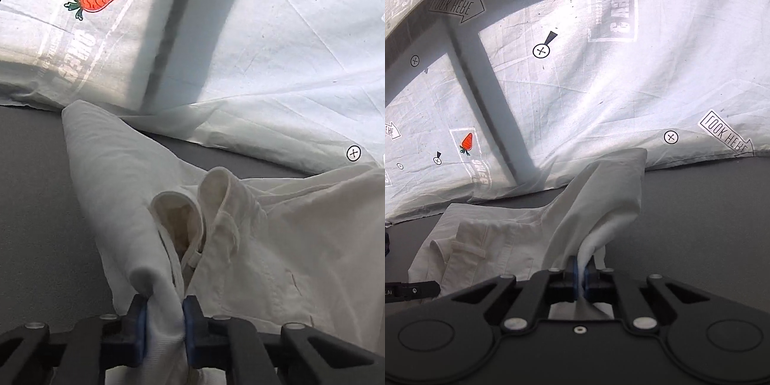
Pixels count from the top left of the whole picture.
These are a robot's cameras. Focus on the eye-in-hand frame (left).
Estimate depth: the white sheet at pixel (348, 52). 36.9 cm
How far away from the viewer does the spot at pixel (314, 45) sit? 36.4 cm
distance from camera to the spot at pixel (53, 323)? 22.1 cm
the spot at pixel (378, 161) further from lens than the spot at pixel (218, 75)
Yes or no? Yes
